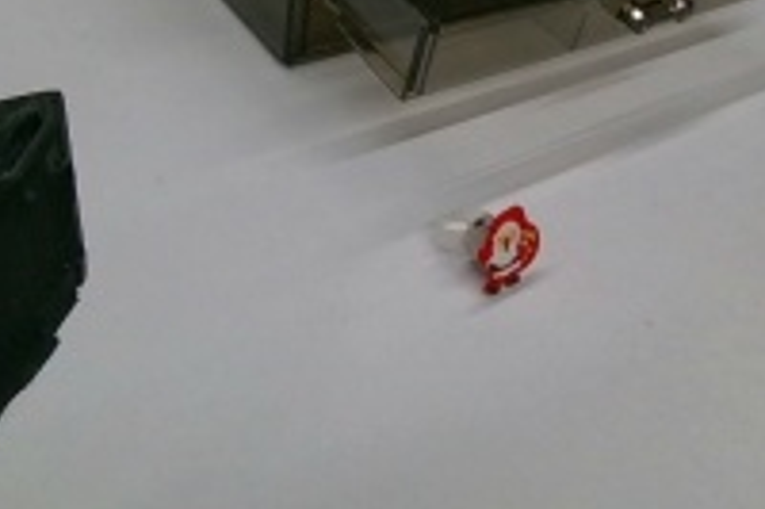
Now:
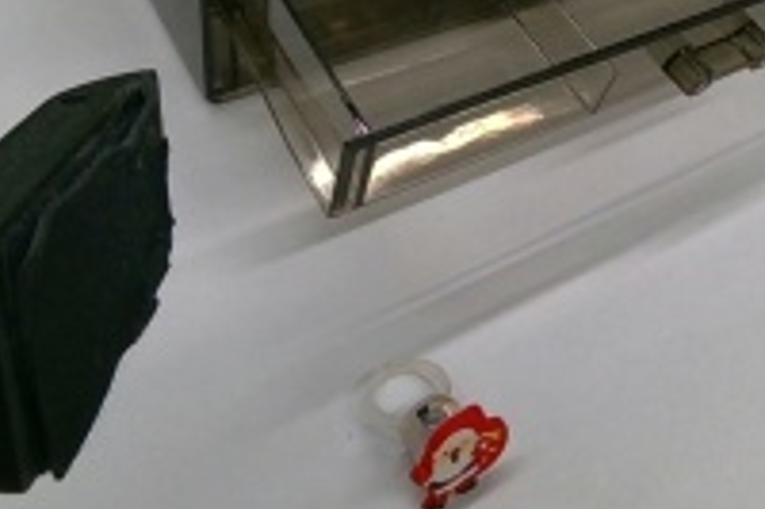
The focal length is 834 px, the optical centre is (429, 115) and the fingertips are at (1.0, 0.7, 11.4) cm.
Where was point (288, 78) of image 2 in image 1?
[360, 25]
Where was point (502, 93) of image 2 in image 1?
[516, 11]
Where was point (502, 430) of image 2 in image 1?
[536, 236]
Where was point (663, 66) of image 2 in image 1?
[616, 16]
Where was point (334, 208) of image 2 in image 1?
[407, 90]
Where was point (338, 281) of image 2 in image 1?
[400, 169]
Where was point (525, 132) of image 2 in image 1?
[527, 60]
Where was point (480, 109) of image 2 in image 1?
[502, 20]
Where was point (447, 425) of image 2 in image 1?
[500, 218]
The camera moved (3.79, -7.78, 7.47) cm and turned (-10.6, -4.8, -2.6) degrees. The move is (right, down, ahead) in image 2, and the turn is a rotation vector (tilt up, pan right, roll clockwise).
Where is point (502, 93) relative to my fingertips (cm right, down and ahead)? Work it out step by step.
In image 1: (516, 11)
Lens distortion: small
Corrected for the turn = (516, 11) rotated by (10.6, 4.8, 2.6) degrees = (601, -148)
Parallax in y = -148 - 93 = -241 px
Pixels from centre = -148 - 115 = -263 px
Depth = (focal length * move down - pixels from centre * move ahead) / parallax = (834 * (-7.78) - (-263) * 7.47) / (-241) = (-6488.52 - (-1964.61)) / (-241) = -4523.91 / (-241) = 18.8 cm
Right of the camera = (x - centre x) * depth / focal length = (502 - 429) * 18.8 / 834 = 1.6 cm
Down from the camera = (y - centre y) * depth / focal length = (93 - 115) * 18.8 / 834 = -0.5 cm
From the fingertips = (right, down, depth) - fingertips = (1.6, -0.5, 18.8) - (1.0, 0.7, 11.4) = (0.6, -1.2, 7.4) cm
If I closed now, would that point be between the fingertips? no
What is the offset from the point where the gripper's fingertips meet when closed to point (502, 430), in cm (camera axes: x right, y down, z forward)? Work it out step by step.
In image 1: (536, 236)
Lens distortion: small
Corrected for the turn = (536, 236) rotated by (10.6, 4.8, 2.6) degrees = (605, 88)
Parallax in y = 88 - 430 = -342 px
Pixels from centre = 88 - 115 = -27 px
Depth = (focal length * move down - pixels from centre * move ahead) / parallax = (834 * (-7.78) - (-27) * 7.47) / (-342) = (-6488.52 - (-201.69)) / (-342) = -6286.83 / (-342) = 18.4 cm
Right of the camera = (x - centre x) * depth / focal length = (502 - 429) * 18.4 / 834 = 1.6 cm
Down from the camera = (y - centre y) * depth / focal length = (430 - 115) * 18.4 / 834 = 6.9 cm
From the fingertips = (right, down, depth) - fingertips = (1.6, 6.9, 18.4) - (1.0, 0.7, 11.4) = (0.6, 6.2, 7.0) cm
If I closed now, would that point be between the fingertips? no
